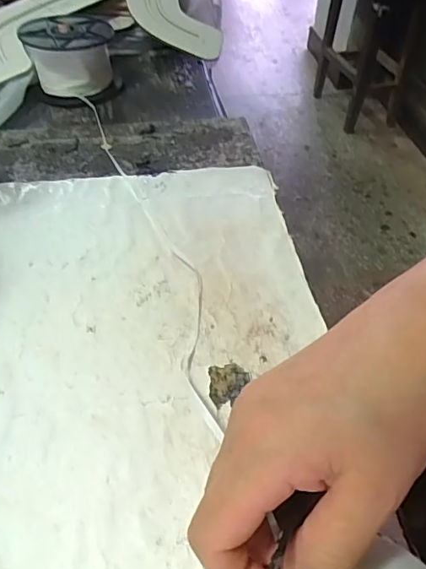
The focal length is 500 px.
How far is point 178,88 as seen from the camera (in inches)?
22.39

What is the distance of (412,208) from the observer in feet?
5.41

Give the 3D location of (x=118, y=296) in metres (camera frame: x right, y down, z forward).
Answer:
(-0.063, 0.008, 0.336)

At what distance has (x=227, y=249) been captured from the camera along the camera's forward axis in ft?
1.23

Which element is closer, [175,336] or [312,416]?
[312,416]

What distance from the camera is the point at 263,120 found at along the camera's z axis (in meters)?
2.15

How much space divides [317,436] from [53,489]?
140 millimetres

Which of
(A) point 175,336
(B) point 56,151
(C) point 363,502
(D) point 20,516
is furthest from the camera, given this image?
(B) point 56,151

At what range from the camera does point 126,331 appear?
314mm

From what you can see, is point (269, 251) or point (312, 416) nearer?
point (312, 416)

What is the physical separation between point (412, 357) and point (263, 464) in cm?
6.9

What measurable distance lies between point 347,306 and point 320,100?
1.23m

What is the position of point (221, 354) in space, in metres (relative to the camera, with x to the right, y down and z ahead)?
(0.005, 0.043, 0.304)

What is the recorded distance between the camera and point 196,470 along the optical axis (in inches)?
9.95

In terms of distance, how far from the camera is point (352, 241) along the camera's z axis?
1.56 meters

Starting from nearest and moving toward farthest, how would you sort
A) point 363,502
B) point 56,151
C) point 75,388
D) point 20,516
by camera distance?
point 363,502, point 20,516, point 75,388, point 56,151

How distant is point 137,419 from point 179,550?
7.2 cm

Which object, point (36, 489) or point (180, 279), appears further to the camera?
point (180, 279)

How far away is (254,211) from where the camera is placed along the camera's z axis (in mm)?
406

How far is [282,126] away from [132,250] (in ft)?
6.18

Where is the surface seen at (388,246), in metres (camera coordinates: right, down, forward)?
(0.535, -0.114, 1.525)

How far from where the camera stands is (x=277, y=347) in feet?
1.00

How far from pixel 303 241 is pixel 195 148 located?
112.9cm
